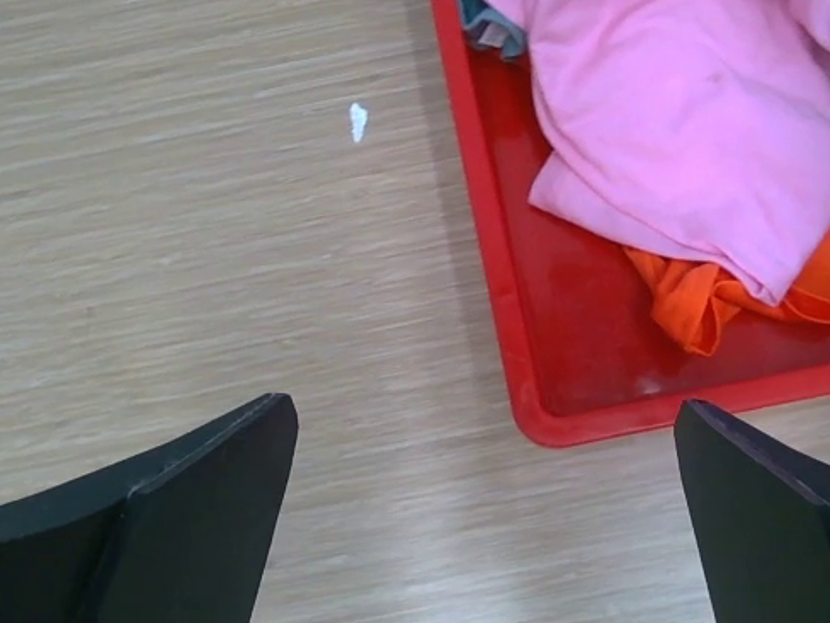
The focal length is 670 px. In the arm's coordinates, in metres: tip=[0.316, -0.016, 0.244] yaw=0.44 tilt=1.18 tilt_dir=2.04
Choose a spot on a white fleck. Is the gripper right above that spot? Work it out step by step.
White fleck: at (358, 120)
Going straight down, the gripper lands at: (516, 493)
Offset right in the picture ~ -0.102 m
Offset up in the picture ~ 0.235 m
Picture right, in the arm's axes = (cos(yaw), sin(yaw)) = (cos(0.44), sin(0.44)) = (0.905, 0.426)
Picture up, in the arm's axes = (-sin(yaw), cos(yaw)) = (-0.426, 0.905)
Move = offset right * picture right + offset up * picture up = -0.102 * (0.905, 0.426) + 0.235 * (-0.426, 0.905) = (-0.192, 0.169) m
New position = tip + move = (0.316, -0.016) + (-0.192, 0.169) = (0.124, 0.153) m
Length of the move = sqrt((-0.192)**2 + 0.169**2) = 0.256 m
Lined up (within 0.02 m)? 0.256 >= 0.02, so no
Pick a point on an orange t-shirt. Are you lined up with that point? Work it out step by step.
Orange t-shirt: at (742, 297)
Going straight down, the gripper lands at: (516, 493)
Offset right in the picture ~ 0.121 m
Offset up in the picture ~ 0.098 m
Picture right, in the arm's axes = (cos(yaw), sin(yaw)) = (cos(0.44), sin(0.44)) = (0.905, 0.426)
Picture up, in the arm's axes = (-sin(yaw), cos(yaw)) = (-0.426, 0.905)
Move = offset right * picture right + offset up * picture up = 0.121 * (0.905, 0.426) + 0.098 * (-0.426, 0.905) = (0.068, 0.140) m
New position = tip + move = (0.316, -0.016) + (0.068, 0.140) = (0.384, 0.124) m
Length of the move = sqrt(0.068**2 + 0.140**2) = 0.156 m
Lined up (within 0.02 m)? 0.156 >= 0.02, so no
